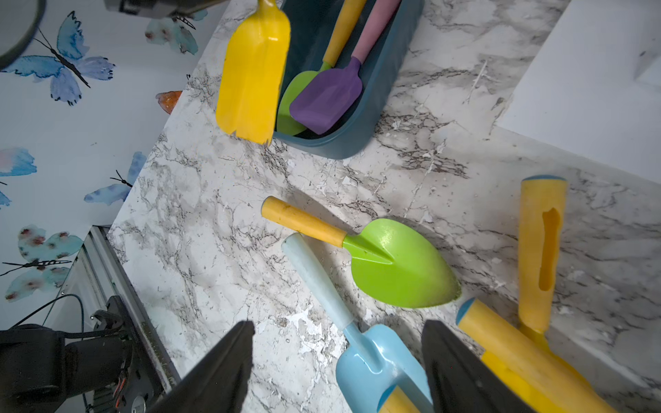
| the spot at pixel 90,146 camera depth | 463 mm. |
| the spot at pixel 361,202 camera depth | 256 mm. |
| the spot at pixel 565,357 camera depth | 164 mm. |
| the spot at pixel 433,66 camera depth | 255 mm. |
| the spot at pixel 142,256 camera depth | 411 mm. |
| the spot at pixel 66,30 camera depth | 385 mm. |
